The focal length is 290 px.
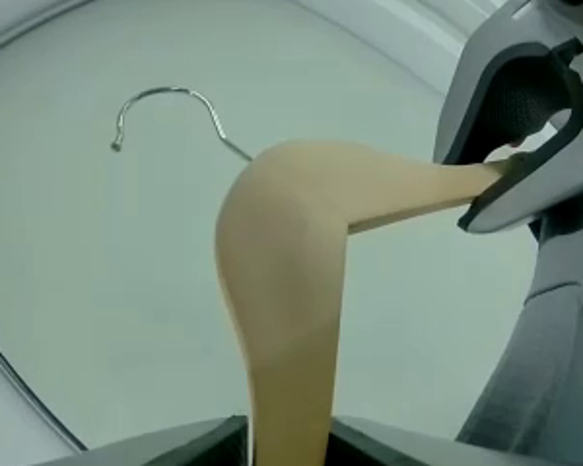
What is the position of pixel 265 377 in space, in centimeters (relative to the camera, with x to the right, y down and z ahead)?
(-0.8, 4.6, 8.5)

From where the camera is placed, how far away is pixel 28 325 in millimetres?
444

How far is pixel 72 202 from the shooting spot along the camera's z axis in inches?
22.84

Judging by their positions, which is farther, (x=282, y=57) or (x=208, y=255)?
(x=282, y=57)

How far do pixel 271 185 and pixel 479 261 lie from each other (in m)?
0.911

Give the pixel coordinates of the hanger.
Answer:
[288, 288]

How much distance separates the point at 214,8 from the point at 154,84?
0.573 meters

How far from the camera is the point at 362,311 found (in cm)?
64.4

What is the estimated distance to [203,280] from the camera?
585mm

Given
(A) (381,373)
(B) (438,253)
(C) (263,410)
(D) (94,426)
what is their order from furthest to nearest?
(B) (438,253)
(A) (381,373)
(D) (94,426)
(C) (263,410)

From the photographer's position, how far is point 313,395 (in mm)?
85

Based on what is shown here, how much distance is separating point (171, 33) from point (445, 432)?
1.486 meters

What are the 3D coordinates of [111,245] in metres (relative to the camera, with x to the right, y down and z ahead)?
(-0.382, 0.019, 0.564)

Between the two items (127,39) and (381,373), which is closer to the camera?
(381,373)

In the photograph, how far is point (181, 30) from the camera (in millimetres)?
952

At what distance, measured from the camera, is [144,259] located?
1.875 ft

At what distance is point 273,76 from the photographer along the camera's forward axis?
93.4cm

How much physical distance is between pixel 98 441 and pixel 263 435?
56.9 cm
